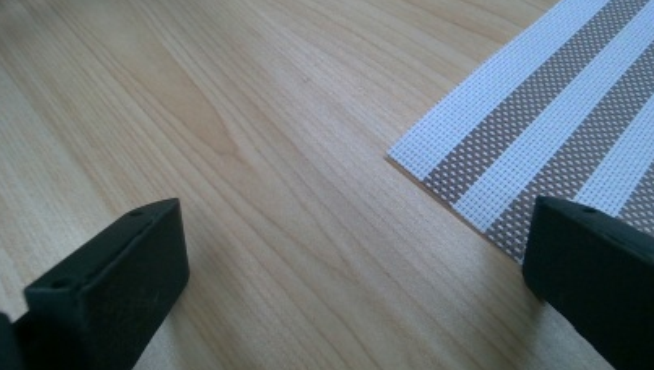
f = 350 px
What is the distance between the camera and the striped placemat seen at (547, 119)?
12.0 cm

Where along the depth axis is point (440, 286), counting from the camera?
9.6 cm

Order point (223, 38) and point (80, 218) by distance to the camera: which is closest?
point (80, 218)

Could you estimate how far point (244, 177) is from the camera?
11.0 cm

